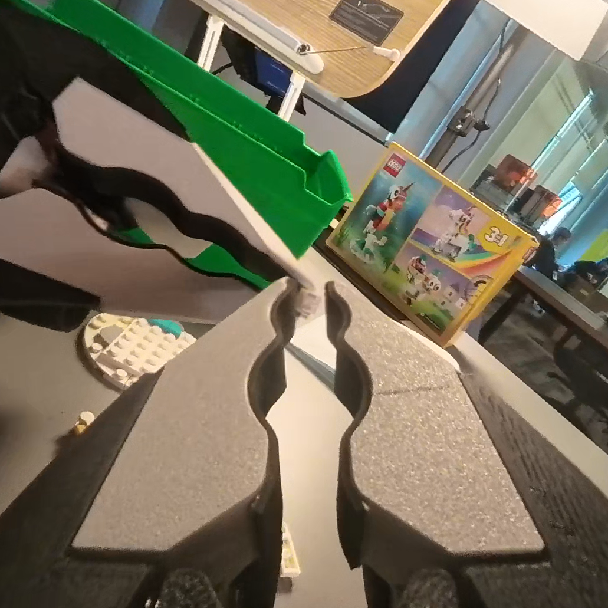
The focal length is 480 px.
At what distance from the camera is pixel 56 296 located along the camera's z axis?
142 millimetres

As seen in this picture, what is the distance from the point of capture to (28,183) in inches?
6.54

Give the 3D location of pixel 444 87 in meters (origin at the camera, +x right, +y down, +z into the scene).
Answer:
(1.425, -2.161, 4.886)

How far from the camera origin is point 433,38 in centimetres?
204.9

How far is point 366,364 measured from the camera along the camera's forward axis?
98 millimetres

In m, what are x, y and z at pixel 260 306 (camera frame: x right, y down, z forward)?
(-0.011, 0.001, 0.117)

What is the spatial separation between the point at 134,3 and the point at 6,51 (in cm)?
293.8

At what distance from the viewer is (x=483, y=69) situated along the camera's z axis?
4932mm

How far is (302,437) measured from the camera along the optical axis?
0.250 meters

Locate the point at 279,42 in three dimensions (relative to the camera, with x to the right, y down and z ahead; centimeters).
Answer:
(-2.4, -26.5, 50.1)

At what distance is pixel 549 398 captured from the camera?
9.508ft

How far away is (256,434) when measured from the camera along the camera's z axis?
8.1 centimetres

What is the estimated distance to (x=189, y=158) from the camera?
15.9 centimetres
